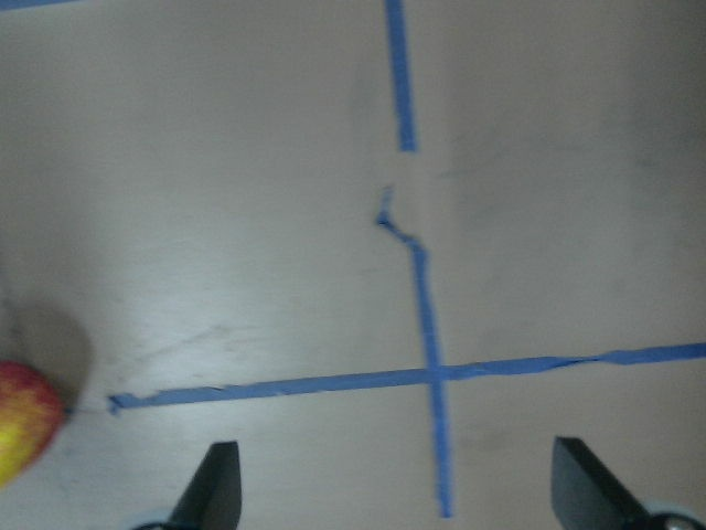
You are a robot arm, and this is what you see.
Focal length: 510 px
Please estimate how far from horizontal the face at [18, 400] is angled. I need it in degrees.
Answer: 84
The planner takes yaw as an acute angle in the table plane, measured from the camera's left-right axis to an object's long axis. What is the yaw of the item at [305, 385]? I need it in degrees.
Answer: 7
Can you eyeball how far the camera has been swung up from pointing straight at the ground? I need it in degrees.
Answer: 13
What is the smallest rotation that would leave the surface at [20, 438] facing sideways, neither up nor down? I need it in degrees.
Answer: 22
